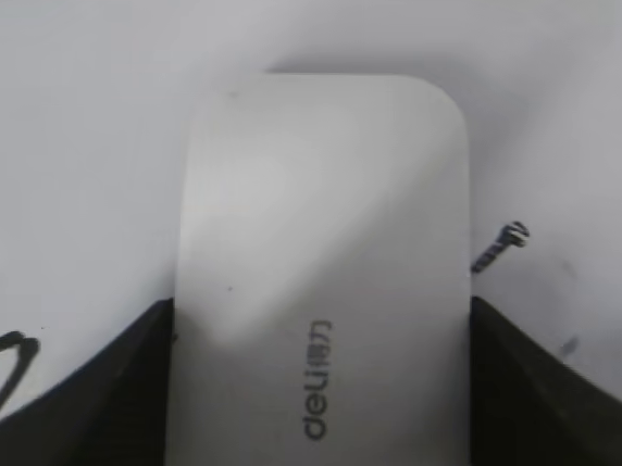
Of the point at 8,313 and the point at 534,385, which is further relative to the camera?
the point at 8,313

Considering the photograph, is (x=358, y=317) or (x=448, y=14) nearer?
(x=358, y=317)

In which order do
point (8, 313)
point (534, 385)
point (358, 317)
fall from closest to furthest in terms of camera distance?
1. point (534, 385)
2. point (358, 317)
3. point (8, 313)

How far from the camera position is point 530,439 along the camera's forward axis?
82mm

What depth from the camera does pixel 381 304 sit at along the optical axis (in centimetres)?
10.5

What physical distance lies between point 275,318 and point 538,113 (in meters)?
0.12

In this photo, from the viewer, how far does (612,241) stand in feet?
0.56

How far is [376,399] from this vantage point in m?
0.10

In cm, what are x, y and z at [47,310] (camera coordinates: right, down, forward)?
(-7.6, 2.2, 15.8)

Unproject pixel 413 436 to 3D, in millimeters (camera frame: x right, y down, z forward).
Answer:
(20, 39, 102)

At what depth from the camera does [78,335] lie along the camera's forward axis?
0.16m

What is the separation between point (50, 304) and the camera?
158 mm

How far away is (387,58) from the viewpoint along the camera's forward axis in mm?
170

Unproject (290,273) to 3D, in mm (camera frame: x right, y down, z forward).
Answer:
(-4, 8, 105)

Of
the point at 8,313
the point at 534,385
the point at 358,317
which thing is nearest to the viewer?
the point at 534,385

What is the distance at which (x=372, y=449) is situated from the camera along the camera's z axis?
10.2 centimetres

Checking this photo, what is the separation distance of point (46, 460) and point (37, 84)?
0.434ft

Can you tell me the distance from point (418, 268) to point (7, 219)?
12.4 centimetres

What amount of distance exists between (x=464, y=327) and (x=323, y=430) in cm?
3.4

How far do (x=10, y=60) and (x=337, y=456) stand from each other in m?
0.15

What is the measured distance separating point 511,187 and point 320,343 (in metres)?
0.10

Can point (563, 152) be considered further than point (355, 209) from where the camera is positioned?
Yes

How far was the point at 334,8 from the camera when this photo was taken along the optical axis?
17.0 cm
